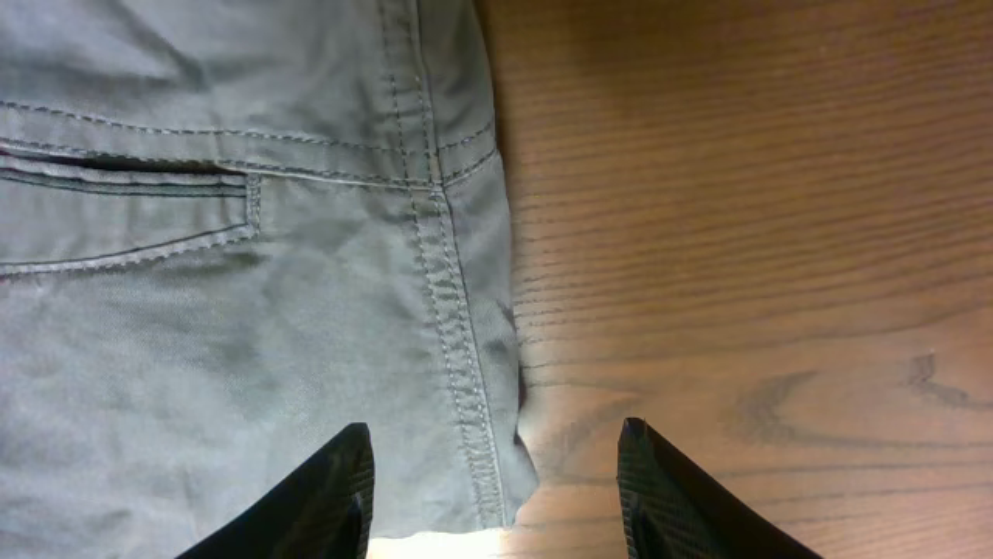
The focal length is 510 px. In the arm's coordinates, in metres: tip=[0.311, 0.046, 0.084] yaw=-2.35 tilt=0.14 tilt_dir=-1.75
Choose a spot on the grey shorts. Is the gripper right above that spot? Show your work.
Grey shorts: at (256, 219)
Spot straight below the gripper: (463, 285)
Error right in the image: about -0.068 m
Error up in the image: about 0.025 m
Image right, in the arm's axes = (cos(yaw), sin(yaw)) = (cos(-2.35), sin(-2.35)) = (-0.703, -0.711)
Image up, in the arm's axes = (-sin(yaw), cos(yaw)) = (0.711, -0.703)
Move = error right * image right + error up * image up = -0.068 * (-0.703, -0.711) + 0.025 * (0.711, -0.703) = (0.066, 0.031) m
Goal = tip + move = (0.311, 0.046) + (0.066, 0.031) = (0.377, 0.077) m
Length of the move = sqrt(0.066^2 + 0.031^2) = 0.073 m
Lined up (within 0.02 m)? 0.073 >= 0.02, so no
